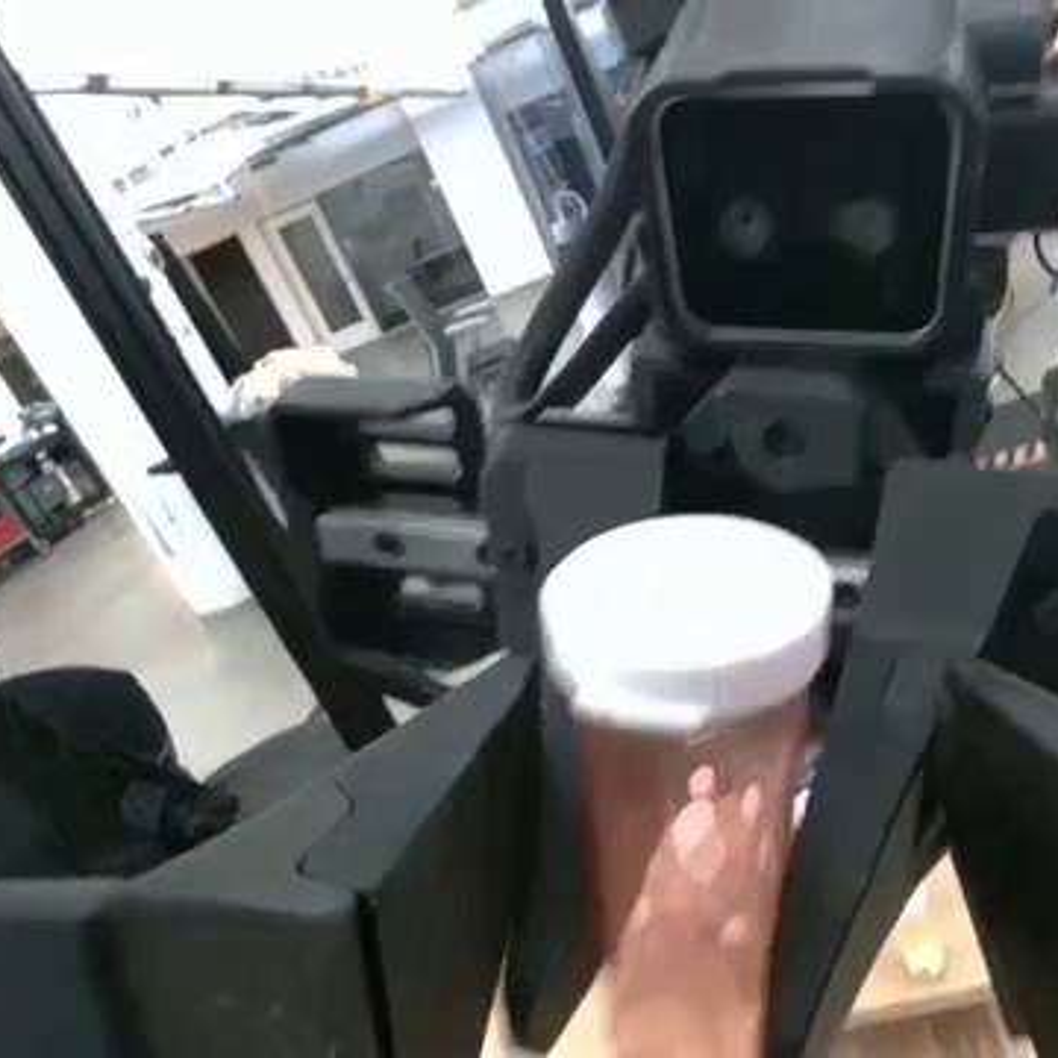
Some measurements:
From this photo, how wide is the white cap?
2.6 centimetres
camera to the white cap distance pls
8.7 centimetres
